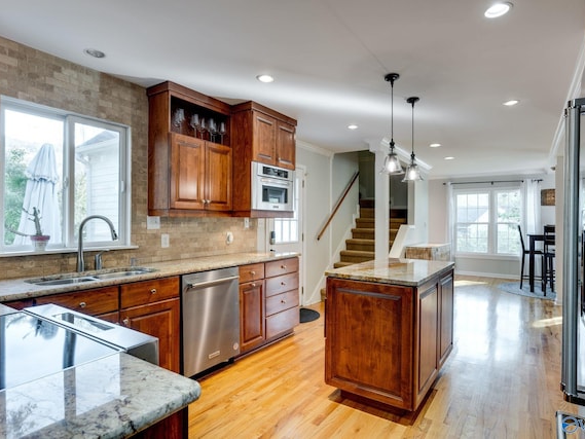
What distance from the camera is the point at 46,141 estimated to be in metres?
2.57

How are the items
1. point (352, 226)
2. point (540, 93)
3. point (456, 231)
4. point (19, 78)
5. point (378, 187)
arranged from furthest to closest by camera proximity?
1. point (456, 231)
2. point (352, 226)
3. point (378, 187)
4. point (540, 93)
5. point (19, 78)

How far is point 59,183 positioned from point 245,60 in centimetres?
165

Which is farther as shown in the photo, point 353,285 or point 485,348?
point 485,348

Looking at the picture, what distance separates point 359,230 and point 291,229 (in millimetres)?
2089

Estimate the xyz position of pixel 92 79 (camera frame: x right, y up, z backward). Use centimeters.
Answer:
(-155, 108, -274)

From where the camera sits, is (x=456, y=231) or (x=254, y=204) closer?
(x=254, y=204)

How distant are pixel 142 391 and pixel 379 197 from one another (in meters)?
4.50

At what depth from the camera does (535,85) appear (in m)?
2.91

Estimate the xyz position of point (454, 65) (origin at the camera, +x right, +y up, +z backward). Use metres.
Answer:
(1.19, 1.13, -2.56)

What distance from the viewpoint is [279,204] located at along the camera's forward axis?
152 inches

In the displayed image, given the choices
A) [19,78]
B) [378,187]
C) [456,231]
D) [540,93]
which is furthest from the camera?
[456,231]

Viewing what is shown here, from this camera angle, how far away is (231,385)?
2.74 meters

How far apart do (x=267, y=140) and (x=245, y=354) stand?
212 centimetres

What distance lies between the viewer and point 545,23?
77.7 inches

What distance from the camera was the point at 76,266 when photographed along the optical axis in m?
2.60

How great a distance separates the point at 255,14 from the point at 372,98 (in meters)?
1.59

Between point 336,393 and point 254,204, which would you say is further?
point 254,204

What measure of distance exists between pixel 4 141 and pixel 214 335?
2.01 meters

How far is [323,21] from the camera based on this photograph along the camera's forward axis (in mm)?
2006

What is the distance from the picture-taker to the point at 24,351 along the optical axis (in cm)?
103

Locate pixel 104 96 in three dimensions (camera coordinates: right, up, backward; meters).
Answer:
(-1.50, 0.98, -2.82)

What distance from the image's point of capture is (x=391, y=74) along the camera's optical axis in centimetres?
272
